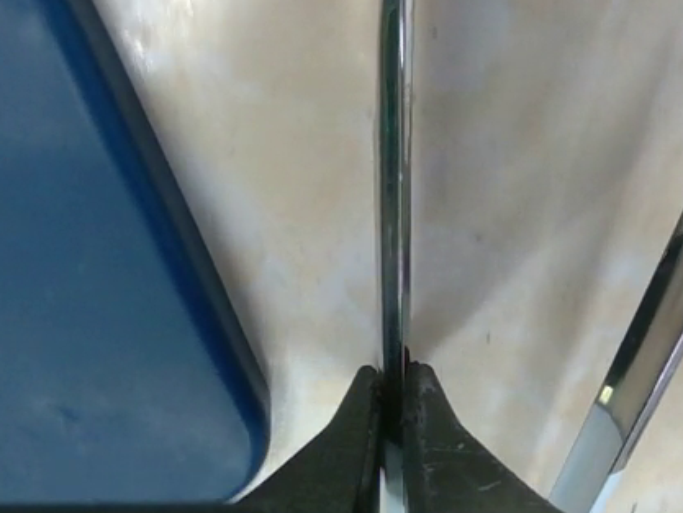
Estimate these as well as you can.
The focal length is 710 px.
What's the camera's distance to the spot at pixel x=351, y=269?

14.2 centimeters

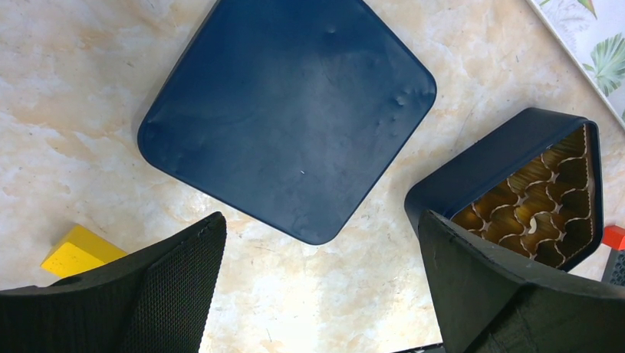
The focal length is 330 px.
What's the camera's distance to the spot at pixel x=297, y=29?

23.5 centimeters

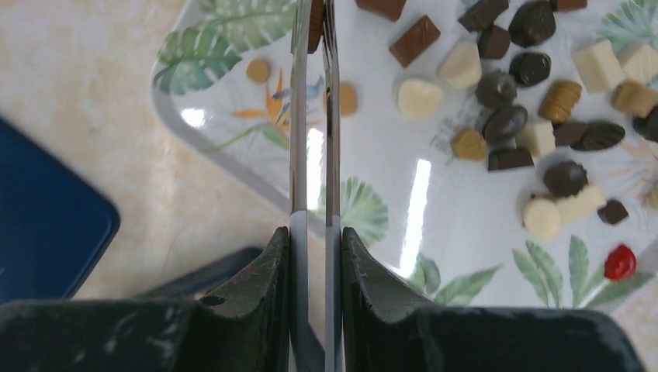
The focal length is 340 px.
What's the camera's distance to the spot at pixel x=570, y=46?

26.1 centimeters

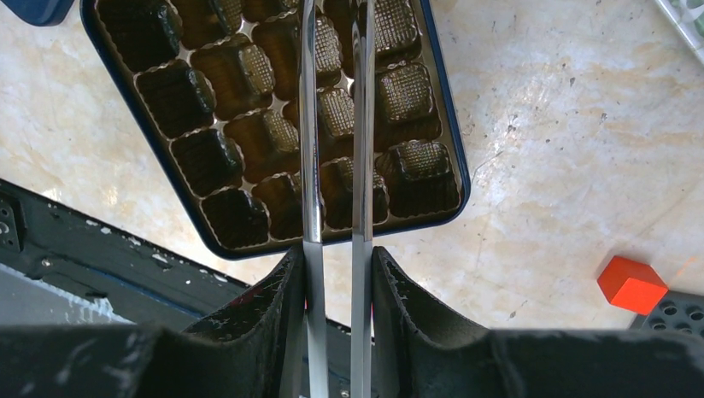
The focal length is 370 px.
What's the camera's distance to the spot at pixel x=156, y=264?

36.9 centimeters

